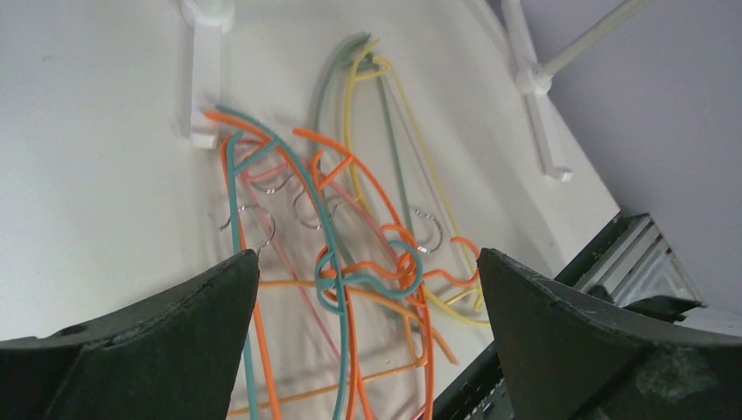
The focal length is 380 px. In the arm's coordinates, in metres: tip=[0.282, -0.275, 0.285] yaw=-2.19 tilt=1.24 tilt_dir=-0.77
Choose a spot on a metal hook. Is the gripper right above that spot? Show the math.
Metal hook: at (251, 206)
Going straight down, the gripper lands at: (268, 308)
Error right in the image ~ -0.029 m
Error up in the image ~ 0.105 m
Image right, in the arm's axes = (cos(yaw), sin(yaw)) = (cos(-2.19), sin(-2.19)) = (-0.580, -0.814)
Image up, in the arm's axes = (-sin(yaw), cos(yaw)) = (0.814, -0.580)
Move = error right * image right + error up * image up = -0.029 * (-0.580, -0.814) + 0.105 * (0.814, -0.580) = (0.102, -0.037) m
Goal = tip + move = (0.282, -0.275) + (0.102, -0.037) = (0.384, -0.312) m
Distance to move = sqrt(0.102**2 + (-0.037)**2) = 0.109 m
Lined up (within 0.02 m)? 0.109 >= 0.02, so no
